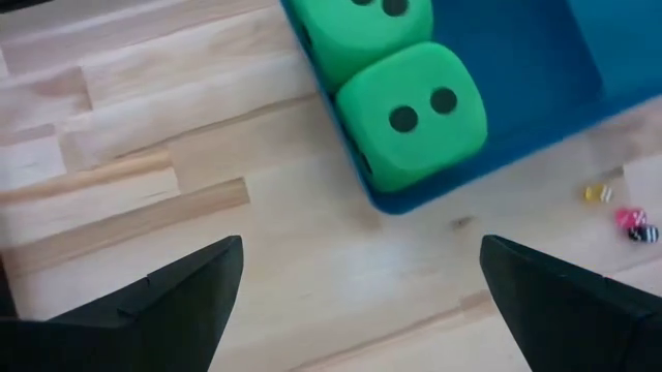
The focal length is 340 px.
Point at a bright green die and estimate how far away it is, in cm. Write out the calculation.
Position in the image: (410, 102)
Endpoints: (355, 142), (475, 85)
Size in pixels = √((475 − 355)² + (142 − 85)²) = 133 px
Physical size ≈ 8.1 cm
Depth = focal length × physical size / size in pixels = 340 × 8.1 / 133 = 20.7 cm
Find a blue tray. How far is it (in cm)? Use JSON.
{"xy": [562, 57], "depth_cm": 29.2}
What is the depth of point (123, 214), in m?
0.274
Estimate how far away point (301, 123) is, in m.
0.282
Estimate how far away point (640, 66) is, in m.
0.263
